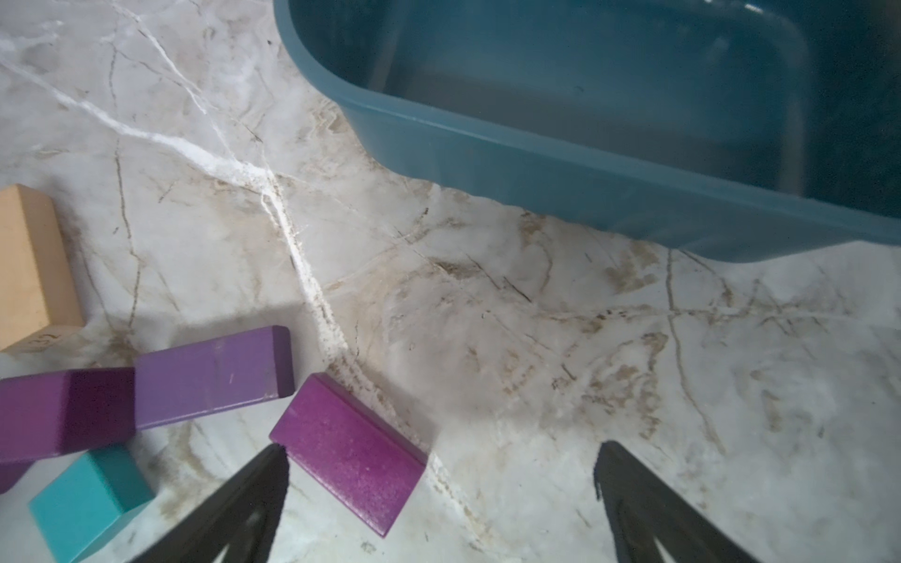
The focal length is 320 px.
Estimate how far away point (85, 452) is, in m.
0.132
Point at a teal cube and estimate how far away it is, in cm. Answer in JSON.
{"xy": [87, 503], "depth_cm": 12.8}
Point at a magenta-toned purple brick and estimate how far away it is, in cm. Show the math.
Location: (348, 451)
Edges: (290, 404), (407, 498)
Size in the image = √((407 − 290)² + (498 − 404)²) = 150 px
Actual size ≈ 6.0 cm
Depth = focal length × actual size / size in the image = 320 × 6.0 / 150 = 12.8 cm
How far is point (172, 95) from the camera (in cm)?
18.2
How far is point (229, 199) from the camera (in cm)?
16.7
